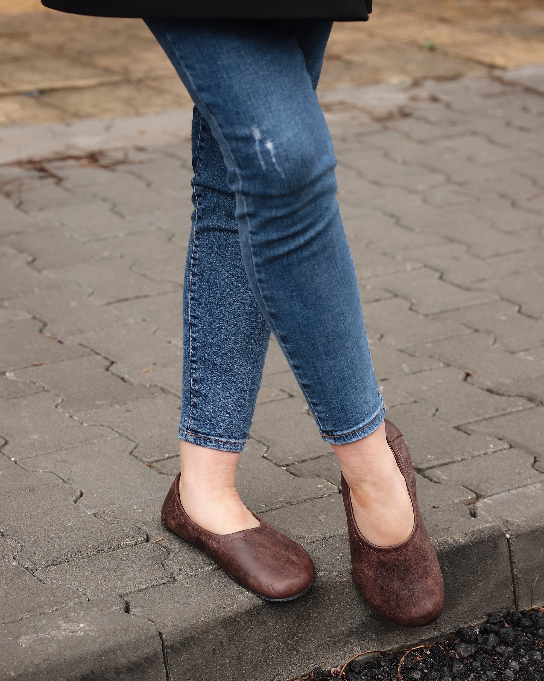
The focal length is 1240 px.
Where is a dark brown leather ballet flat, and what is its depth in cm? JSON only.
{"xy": [397, 564], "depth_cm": 125.4}
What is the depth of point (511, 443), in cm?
159.9
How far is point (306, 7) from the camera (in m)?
1.08
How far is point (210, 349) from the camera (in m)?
1.29
